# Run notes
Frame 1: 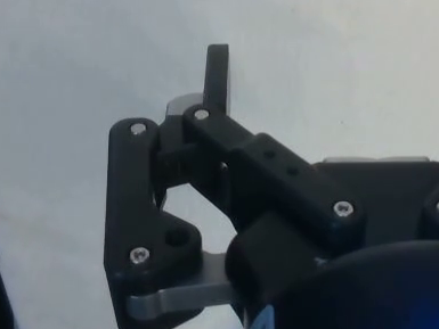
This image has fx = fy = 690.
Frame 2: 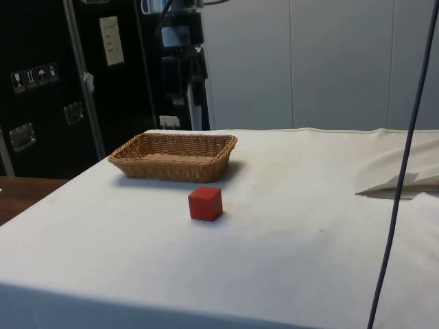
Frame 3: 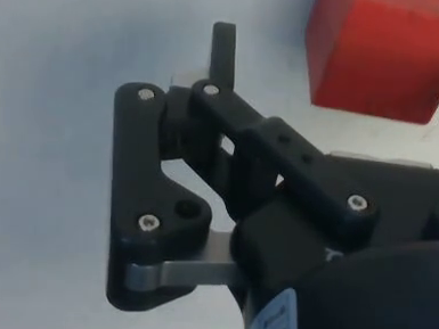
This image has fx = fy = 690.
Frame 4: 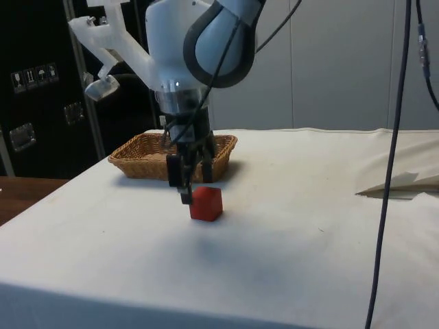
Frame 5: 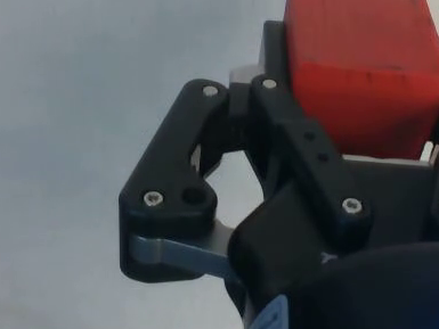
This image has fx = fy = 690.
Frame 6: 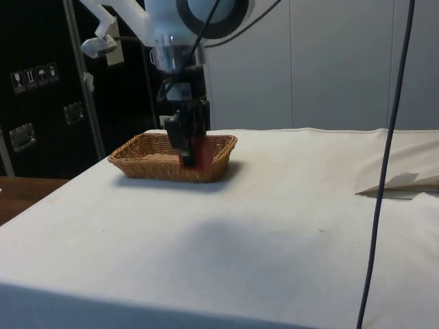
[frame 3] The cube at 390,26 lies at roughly 0.239 meters from the camera.
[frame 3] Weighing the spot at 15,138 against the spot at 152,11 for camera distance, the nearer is the spot at 152,11.
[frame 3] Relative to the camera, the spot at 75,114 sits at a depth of 0.339 meters.
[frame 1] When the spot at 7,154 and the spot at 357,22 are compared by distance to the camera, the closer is the spot at 357,22.
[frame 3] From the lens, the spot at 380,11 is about 0.236 meters away.
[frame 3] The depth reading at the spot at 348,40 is 0.244 meters.
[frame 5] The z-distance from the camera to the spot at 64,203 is 0.485 meters.
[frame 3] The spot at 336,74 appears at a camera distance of 0.255 meters.
